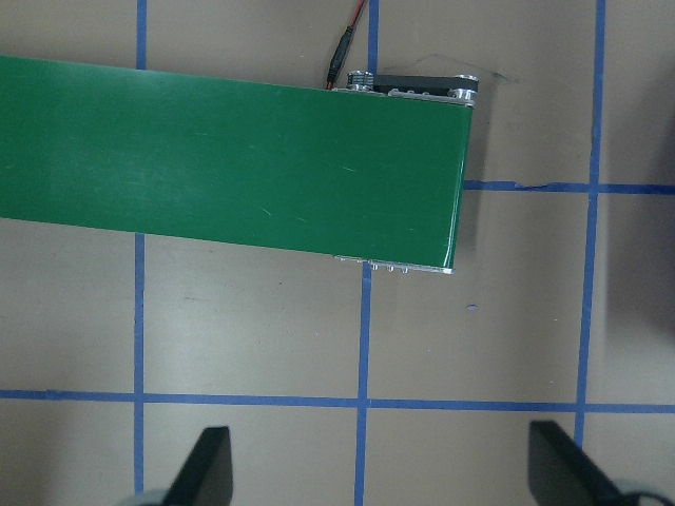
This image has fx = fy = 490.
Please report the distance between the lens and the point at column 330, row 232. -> 452 mm
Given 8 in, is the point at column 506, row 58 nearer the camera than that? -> no
